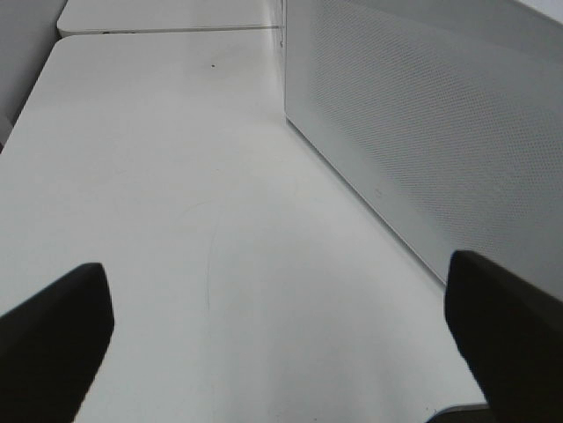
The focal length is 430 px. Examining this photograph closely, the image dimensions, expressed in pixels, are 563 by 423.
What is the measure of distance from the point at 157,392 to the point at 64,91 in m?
0.439

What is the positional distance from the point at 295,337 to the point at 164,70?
43.5 centimetres

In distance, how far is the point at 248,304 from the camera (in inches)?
15.07

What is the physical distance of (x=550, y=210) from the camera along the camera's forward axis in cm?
26.1

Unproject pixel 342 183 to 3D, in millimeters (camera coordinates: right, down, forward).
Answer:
(69, -9, 476)

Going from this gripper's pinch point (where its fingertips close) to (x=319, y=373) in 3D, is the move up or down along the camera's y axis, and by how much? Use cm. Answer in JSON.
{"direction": "down", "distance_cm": 11.0}

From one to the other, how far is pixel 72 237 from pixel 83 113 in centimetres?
20.2

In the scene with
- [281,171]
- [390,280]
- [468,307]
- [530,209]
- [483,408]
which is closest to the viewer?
[468,307]

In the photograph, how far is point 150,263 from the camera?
0.411m

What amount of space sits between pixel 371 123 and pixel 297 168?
0.125 metres

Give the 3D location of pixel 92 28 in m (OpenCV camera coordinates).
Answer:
(-0.300, -0.262, 0.704)

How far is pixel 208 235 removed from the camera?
432mm

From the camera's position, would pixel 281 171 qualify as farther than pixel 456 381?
Yes

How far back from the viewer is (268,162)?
499 millimetres

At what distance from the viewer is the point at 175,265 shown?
16.13 inches

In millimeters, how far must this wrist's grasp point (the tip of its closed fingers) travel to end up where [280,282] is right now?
280

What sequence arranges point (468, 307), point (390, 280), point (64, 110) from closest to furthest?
point (468, 307)
point (390, 280)
point (64, 110)

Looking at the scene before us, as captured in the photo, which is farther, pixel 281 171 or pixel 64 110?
pixel 64 110

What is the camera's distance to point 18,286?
1.304 ft

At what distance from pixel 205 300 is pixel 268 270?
63 mm

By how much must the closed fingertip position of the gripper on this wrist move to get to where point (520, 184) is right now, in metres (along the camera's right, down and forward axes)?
(0.150, -0.036, 0.152)

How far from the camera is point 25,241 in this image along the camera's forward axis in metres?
0.431

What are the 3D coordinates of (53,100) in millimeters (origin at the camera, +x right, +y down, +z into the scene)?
(-301, -121, 582)

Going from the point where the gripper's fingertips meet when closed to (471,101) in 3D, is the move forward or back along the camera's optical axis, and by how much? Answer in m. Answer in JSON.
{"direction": "forward", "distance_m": 0.162}

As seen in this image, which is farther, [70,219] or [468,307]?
[70,219]

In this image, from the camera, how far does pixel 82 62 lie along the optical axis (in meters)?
0.642

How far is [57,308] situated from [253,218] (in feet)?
1.153
